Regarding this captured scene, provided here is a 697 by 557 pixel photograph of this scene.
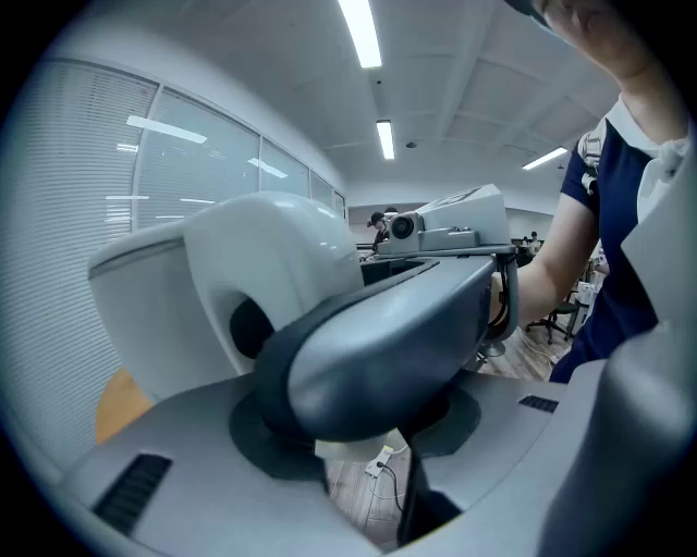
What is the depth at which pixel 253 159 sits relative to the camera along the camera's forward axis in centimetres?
122.3

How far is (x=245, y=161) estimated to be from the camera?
44.94 inches

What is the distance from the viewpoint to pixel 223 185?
99.4cm

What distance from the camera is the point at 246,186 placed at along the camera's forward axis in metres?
1.216

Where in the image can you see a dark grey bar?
(381, 338)

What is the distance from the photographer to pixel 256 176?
51.43 inches

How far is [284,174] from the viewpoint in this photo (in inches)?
67.43

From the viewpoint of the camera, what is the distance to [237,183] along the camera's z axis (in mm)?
1121
